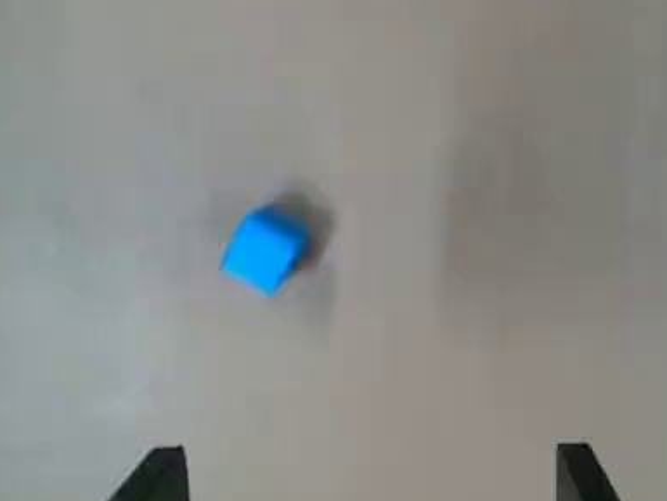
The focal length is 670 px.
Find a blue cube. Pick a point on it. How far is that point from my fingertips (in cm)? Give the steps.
Where the fingertips would meet: at (377, 453), depth ≈ 15.6 cm
Blue cube: at (267, 248), depth ≈ 21.7 cm
Forward = object depth − fingertip depth = 21.7 − 15.6 = 6.1 cm
Right of the fingertips ≈ -3.9 cm
Down from the fingertips ≈ -4.5 cm
Straight-line distance = √(forward² + right² + down²) = √(6.1² + (-3.9)² + (-4.5)²) = 8.5 cm
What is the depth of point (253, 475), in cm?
25.1
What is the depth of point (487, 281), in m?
0.23
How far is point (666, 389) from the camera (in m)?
0.24
